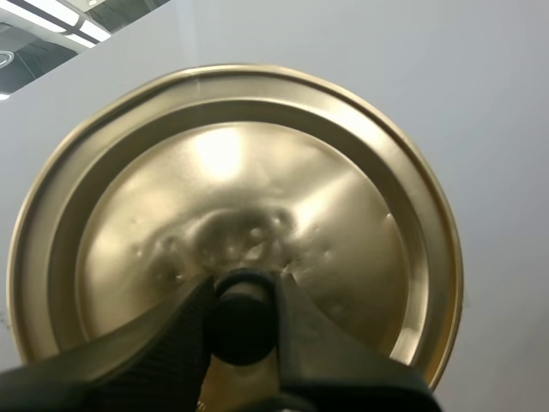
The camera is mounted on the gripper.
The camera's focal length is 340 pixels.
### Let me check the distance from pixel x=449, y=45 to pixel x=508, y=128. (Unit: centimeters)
10.5 cm.

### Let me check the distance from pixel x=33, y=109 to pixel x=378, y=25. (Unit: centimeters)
31.7 cm.

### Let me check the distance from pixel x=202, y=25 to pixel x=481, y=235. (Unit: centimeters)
33.2 cm.

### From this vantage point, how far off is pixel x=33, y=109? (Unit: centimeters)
29.0 cm.

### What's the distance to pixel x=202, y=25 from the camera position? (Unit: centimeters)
29.5 cm.

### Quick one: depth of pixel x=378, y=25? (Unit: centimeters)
30.3 cm.

